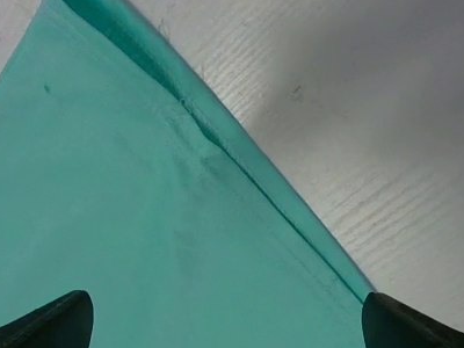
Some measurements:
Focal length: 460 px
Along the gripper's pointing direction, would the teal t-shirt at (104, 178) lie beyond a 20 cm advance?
no
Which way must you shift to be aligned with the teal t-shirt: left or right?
left
